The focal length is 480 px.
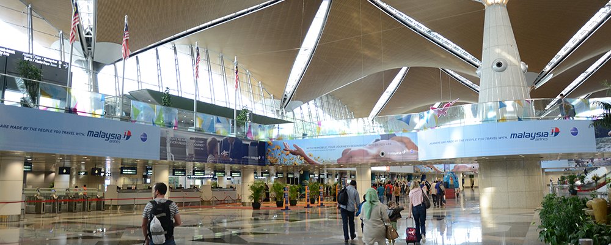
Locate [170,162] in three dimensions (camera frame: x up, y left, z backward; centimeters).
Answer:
(-201, 686, -2459)

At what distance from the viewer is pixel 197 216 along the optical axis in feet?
66.4

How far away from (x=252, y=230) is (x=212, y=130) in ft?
43.5

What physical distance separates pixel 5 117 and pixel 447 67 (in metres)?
36.5

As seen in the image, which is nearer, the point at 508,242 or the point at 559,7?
the point at 508,242

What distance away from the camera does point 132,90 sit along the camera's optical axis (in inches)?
1389

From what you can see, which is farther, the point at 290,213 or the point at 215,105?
the point at 215,105

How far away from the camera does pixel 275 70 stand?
45.3 meters

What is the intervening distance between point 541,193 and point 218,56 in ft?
97.3

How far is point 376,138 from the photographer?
2684 centimetres

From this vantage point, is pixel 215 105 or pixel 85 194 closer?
pixel 85 194

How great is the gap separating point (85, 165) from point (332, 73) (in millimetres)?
23798

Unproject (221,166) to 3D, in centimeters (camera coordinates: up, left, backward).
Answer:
(-272, 523, -3006)

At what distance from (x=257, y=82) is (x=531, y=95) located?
35187 millimetres

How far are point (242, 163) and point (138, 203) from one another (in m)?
6.24

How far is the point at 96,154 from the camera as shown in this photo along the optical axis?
19.1m

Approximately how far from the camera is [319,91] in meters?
49.1

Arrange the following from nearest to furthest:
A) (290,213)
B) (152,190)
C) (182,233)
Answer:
(182,233)
(290,213)
(152,190)

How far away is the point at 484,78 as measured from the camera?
2238 centimetres

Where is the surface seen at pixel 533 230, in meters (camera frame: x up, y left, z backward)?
(-2.71, -5.73, -12.12)

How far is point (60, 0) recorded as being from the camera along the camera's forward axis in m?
27.0

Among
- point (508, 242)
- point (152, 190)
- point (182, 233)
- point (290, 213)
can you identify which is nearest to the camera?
point (508, 242)

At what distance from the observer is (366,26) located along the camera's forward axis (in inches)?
1503
